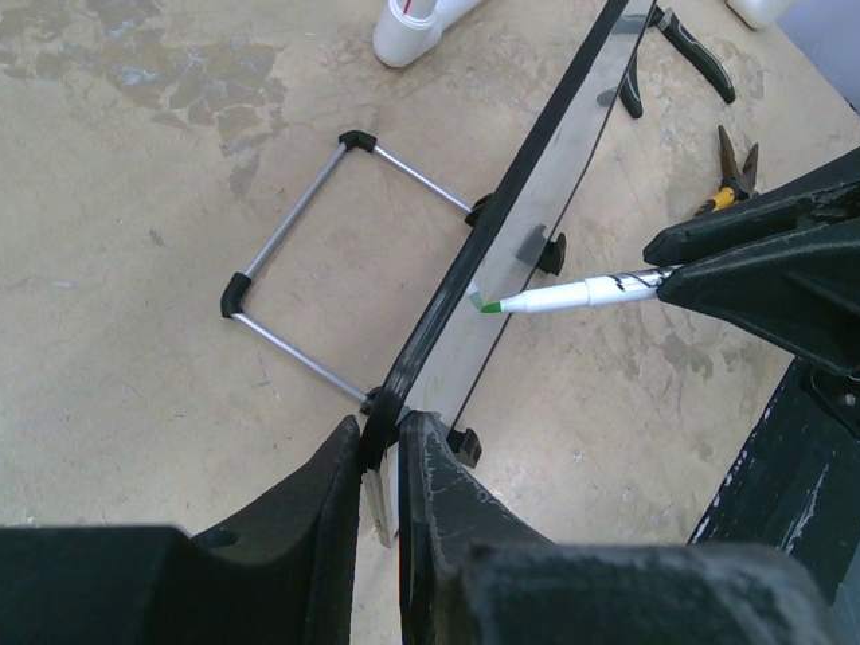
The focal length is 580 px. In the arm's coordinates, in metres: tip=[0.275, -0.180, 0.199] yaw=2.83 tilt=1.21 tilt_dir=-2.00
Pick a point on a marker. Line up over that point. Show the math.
Marker: at (624, 288)
Spot straight below the gripper: (390, 422)
Error right in the image ≈ 0.078 m
Error up in the image ≈ 0.048 m
Image right, in the arm's axes = (cos(yaw), sin(yaw)) = (cos(2.83), sin(2.83)) = (-0.952, 0.307)
Image up, in the arm's axes = (-sin(yaw), cos(yaw)) = (-0.307, -0.952)
Move = error right * image right + error up * image up = 0.078 * (-0.952, 0.307) + 0.048 * (-0.307, -0.952) = (-0.089, -0.022) m
New position = tip + move = (0.275, -0.180) + (-0.089, -0.022) = (0.186, -0.202) m
Length of the move = sqrt((-0.089)^2 + (-0.022)^2) = 0.092 m
Lined up already (within 0.02 m)? 0.092 >= 0.02, so no
